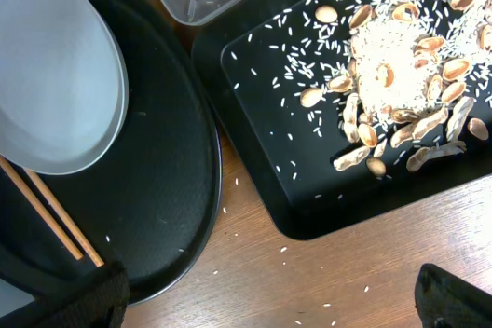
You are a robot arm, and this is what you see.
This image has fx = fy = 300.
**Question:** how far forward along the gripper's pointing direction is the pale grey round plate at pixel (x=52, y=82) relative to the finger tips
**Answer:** Around 0.231 m.

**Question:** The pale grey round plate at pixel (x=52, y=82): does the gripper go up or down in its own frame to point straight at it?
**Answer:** Up.

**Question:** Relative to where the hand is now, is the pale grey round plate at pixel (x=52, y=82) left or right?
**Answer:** Left.

